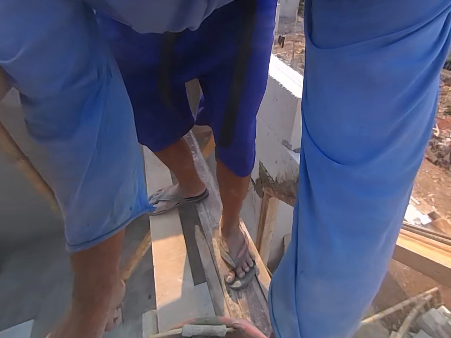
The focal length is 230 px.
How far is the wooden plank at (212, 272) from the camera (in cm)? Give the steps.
Endpoints: (198, 225), (222, 316)
Real size ≈ 29.8 cm
Apparent size = √((222 - 198)² + (316 - 225)²) = 94 px
Depth = focal length · real size / apparent size = 230 · 29.8 / 94 = 72.9 cm
